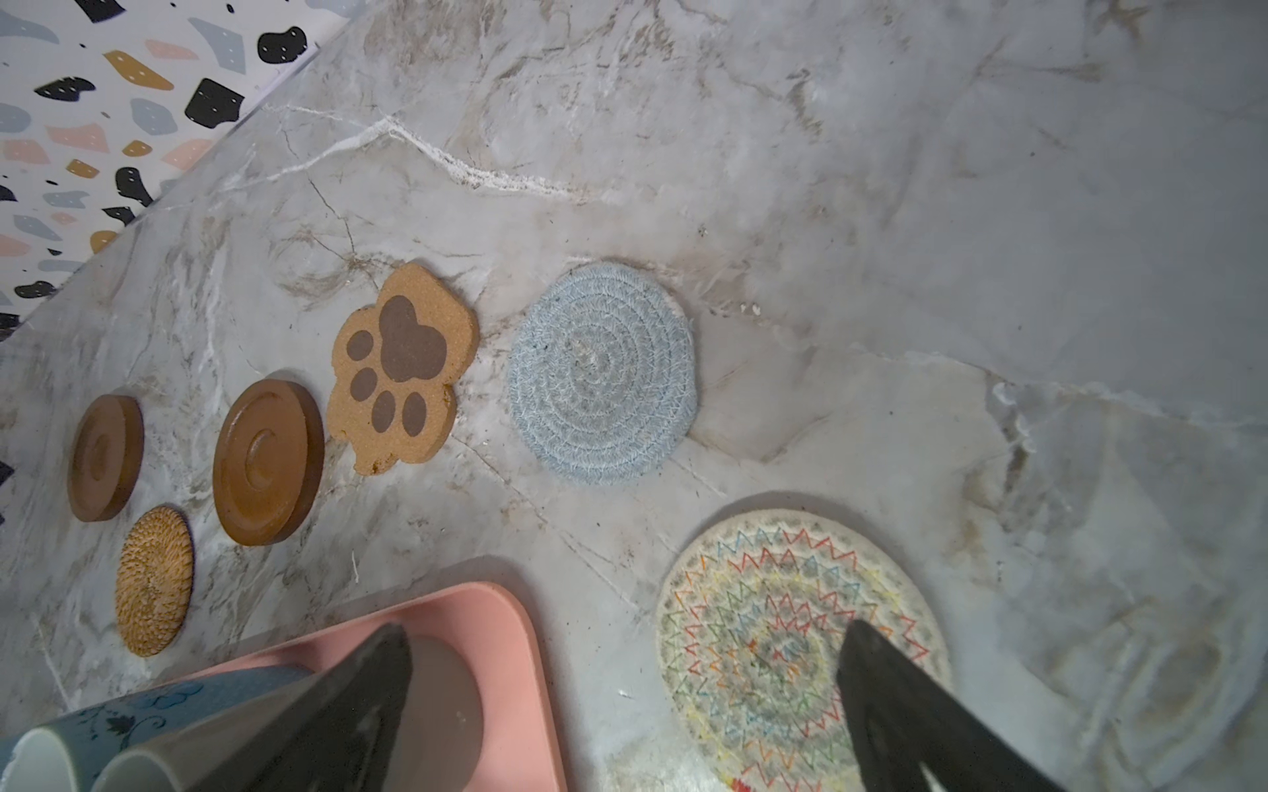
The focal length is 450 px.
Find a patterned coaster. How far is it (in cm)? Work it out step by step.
Position in the image: (755, 602)
Edge pixels: (703, 755), (874, 544)
Size in the image = √((874 − 703)² + (755 − 544)²) = 272 px
True size ≈ 10.5 cm
Depth = focal length × true size ÷ size in the image = 450 × 10.5 ÷ 272 = 17.4 cm
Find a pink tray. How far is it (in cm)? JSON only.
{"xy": [481, 611], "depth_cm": 22.9}
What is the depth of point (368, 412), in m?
0.281
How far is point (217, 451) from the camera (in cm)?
33.2
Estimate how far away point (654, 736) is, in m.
0.194
